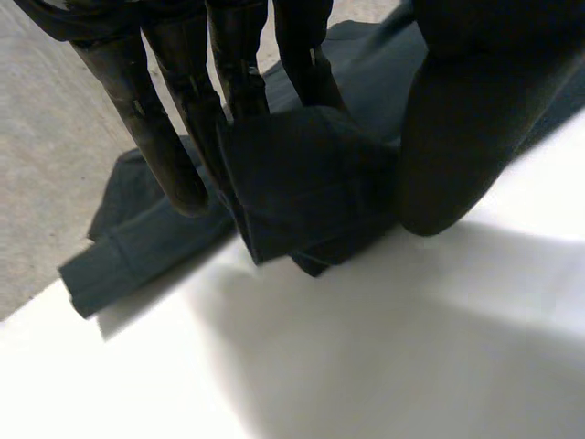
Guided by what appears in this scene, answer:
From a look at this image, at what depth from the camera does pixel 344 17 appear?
72.7cm

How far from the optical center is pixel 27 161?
0.464 meters

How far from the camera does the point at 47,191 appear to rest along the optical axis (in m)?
0.476

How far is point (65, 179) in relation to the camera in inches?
19.17

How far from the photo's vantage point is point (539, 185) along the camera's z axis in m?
0.220

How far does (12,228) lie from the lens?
459 mm

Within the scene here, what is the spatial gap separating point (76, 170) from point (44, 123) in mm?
70

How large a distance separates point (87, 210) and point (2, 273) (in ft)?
0.410

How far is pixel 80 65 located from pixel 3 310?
0.341 m

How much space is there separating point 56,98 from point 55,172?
0.324 ft

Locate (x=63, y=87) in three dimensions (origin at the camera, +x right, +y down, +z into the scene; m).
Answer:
(-0.310, -0.183, 0.480)

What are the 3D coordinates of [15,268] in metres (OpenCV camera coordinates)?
(-0.361, 0.060, 0.463)

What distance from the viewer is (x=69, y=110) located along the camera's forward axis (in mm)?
485

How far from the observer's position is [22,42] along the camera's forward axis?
454mm

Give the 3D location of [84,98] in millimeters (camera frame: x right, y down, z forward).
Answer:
(-290, -172, 493)

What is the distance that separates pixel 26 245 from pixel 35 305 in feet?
0.378

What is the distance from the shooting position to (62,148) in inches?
19.01

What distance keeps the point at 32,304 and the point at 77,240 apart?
112 mm
